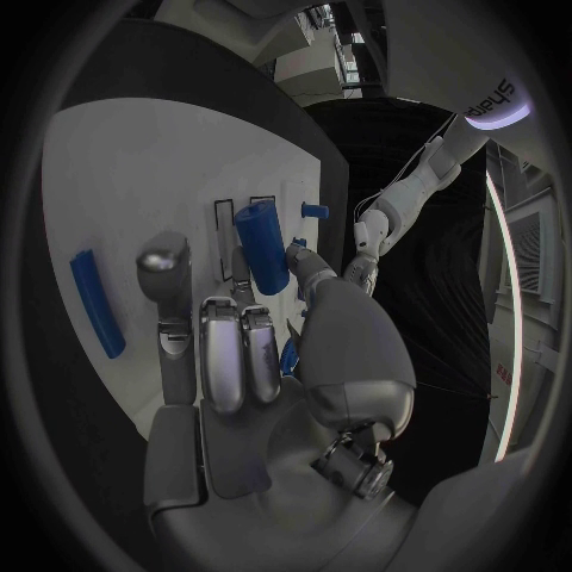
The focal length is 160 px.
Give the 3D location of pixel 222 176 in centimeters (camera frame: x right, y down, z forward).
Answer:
(-5.2, -7.5, 12.2)

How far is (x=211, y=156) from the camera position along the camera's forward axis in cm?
10.8

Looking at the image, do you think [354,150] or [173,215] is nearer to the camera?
[173,215]

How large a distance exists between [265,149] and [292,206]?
7.8 cm

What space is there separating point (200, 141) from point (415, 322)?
3.202 feet

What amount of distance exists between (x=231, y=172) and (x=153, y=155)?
2.79 inches

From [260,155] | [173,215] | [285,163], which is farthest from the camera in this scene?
[285,163]

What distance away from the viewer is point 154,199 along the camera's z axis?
0.079m

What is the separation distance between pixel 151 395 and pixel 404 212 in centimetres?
55.1

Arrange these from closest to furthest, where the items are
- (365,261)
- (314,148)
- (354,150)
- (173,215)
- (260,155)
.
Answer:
(173,215) < (260,155) < (314,148) < (365,261) < (354,150)

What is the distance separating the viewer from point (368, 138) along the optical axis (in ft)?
3.155

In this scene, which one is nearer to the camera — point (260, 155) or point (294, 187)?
point (260, 155)

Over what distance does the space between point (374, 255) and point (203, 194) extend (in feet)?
1.269

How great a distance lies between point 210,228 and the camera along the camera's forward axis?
0.406ft

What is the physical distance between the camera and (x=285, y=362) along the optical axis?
29.0 centimetres

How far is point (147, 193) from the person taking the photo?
7.4 centimetres

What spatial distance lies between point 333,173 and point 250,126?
0.332 m

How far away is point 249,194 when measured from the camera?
0.153 meters

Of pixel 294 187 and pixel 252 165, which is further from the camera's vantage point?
pixel 294 187

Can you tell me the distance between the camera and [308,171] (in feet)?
0.830

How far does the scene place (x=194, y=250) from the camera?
0.378ft

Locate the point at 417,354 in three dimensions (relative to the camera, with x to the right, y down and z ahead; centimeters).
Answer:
(69.1, 28.3, 61.8)

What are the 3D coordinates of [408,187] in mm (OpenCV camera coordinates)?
(359, -223, 342)
